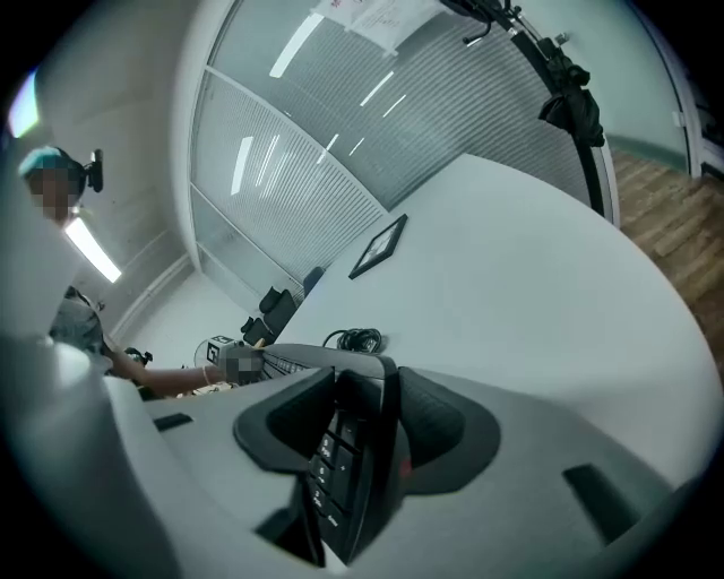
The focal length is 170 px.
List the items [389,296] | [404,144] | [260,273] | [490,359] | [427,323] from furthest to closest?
[260,273], [404,144], [389,296], [427,323], [490,359]

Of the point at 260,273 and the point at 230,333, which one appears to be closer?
the point at 260,273

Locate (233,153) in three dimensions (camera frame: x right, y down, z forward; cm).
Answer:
(-88.6, -88.8, 81.9)

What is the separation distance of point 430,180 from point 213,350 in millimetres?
940

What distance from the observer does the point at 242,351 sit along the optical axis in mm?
369

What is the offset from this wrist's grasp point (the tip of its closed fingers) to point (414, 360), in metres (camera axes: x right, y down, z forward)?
(0.049, 0.010, 0.021)

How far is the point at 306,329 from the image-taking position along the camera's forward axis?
45.1cm

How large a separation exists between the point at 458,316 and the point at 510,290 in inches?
1.74

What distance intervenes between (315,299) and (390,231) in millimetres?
416

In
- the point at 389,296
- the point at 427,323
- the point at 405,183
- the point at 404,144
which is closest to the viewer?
the point at 427,323

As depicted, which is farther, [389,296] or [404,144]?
[404,144]

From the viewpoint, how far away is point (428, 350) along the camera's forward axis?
125 mm

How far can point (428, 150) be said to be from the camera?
584 mm

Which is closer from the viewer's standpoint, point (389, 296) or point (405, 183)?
point (389, 296)

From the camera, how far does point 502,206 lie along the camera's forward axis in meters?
0.16

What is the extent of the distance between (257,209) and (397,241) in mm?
1227

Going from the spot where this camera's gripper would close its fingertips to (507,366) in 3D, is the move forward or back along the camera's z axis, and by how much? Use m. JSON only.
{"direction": "back", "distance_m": 0.035}

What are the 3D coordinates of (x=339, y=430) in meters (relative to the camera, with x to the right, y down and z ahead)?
(-0.015, 0.099, 0.092)

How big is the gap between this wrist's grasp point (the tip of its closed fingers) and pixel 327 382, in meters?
0.02

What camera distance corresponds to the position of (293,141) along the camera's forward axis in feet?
2.31

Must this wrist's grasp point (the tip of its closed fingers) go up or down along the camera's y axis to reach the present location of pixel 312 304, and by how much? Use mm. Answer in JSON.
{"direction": "down", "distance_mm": 32}

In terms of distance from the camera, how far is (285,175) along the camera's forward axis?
2.813 feet

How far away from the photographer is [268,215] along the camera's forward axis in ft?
3.64

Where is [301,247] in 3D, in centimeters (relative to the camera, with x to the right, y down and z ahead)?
(-46.5, -26.9, 122.5)

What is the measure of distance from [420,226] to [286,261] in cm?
133.5

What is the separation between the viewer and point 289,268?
1468mm

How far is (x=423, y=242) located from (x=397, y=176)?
614mm
